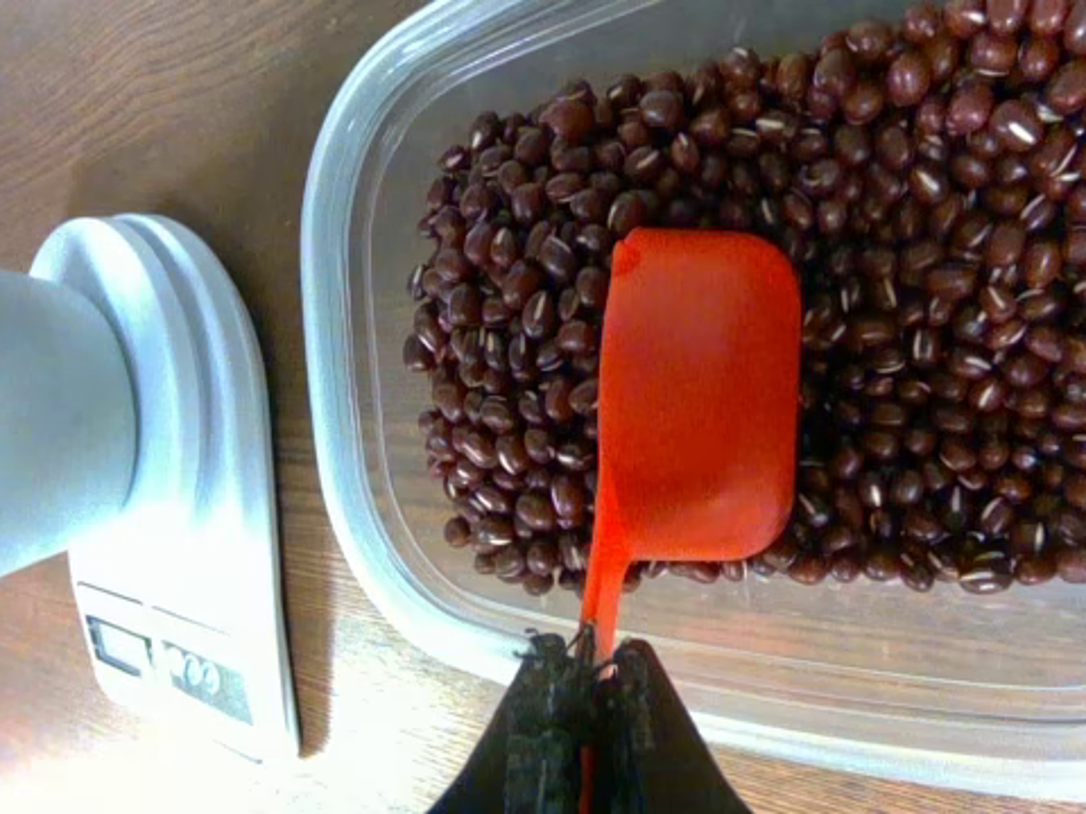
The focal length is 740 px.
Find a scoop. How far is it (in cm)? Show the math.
Pixel: (704, 306)
Endpoints: (599, 442), (793, 456)
Size in pixels = √((793 − 599)² + (456 − 442)²) = 195 px
Actual size ≈ 2.9 cm
Distance = focal length × actual size / size in pixels = 740 × 2.9 / 195 = 11.0 cm
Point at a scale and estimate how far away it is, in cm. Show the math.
Pixel: (175, 566)
Endpoints: (132, 216), (202, 732)
Size in pixels = √((202 − 132)² + (732 − 216)²) = 521 px
Actual size ≈ 21.1 cm
Distance = focal length × actual size / size in pixels = 740 × 21.1 / 521 = 30.0 cm
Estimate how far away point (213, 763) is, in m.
0.335
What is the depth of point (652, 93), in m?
0.128
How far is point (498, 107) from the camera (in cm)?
13.9
